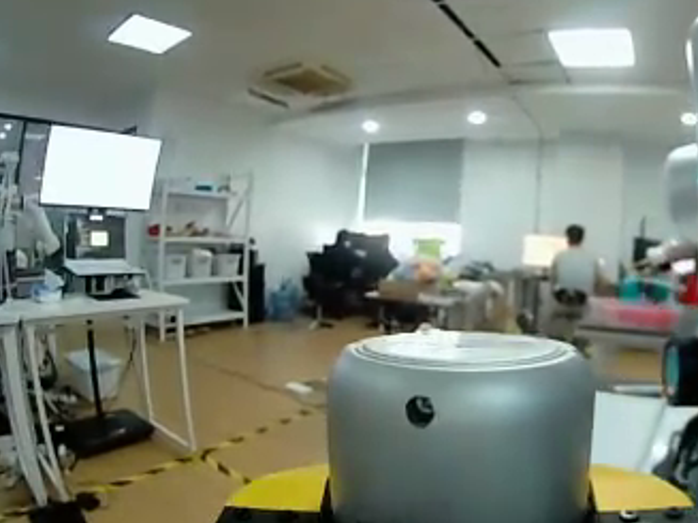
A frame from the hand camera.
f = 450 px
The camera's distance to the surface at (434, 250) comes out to 2.6 m.
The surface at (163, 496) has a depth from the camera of 1.6 m.
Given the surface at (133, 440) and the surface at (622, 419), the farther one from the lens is the surface at (133, 440).
